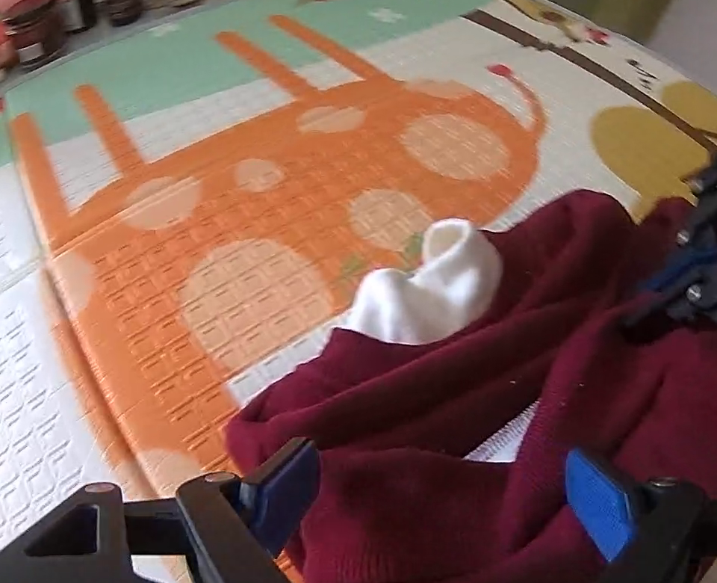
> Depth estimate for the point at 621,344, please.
9 in
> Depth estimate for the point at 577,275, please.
10 in
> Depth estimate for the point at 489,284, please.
10 in
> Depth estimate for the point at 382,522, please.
7 in
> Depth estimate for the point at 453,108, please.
16 in
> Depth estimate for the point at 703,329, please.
8 in
